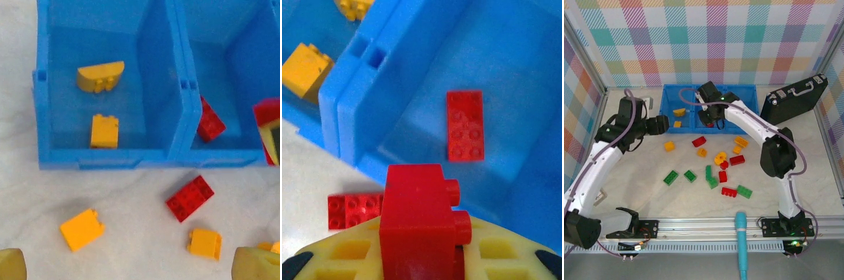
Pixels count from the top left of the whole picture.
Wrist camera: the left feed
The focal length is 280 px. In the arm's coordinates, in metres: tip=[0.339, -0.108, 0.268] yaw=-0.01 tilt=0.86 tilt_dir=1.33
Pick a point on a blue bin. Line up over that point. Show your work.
Blue bin: pixel (109, 157)
Where the gripper would land: (70, 267)
Error right in the image ≈ 0.030 m
Error up in the image ≈ 0.110 m
Image right, in the arm's axes = (cos(yaw), sin(yaw)) = (cos(-0.01), sin(-0.01)) = (1.000, -0.010)
Image up, in the arm's axes = (-sin(yaw), cos(yaw)) = (0.010, 1.000)
Move = error right × image right + error up × image up = 0.030 × (1.000, -0.010) + 0.110 × (0.010, 1.000) = (0.031, 0.110) m
Goal = tip + move = (0.339, -0.108) + (0.031, 0.110) = (0.370, 0.002) m
Distance to move = √(0.031² + 0.110²) = 0.114 m
Lined up already (within 0.02 m)? 0.114 ≥ 0.02, so no
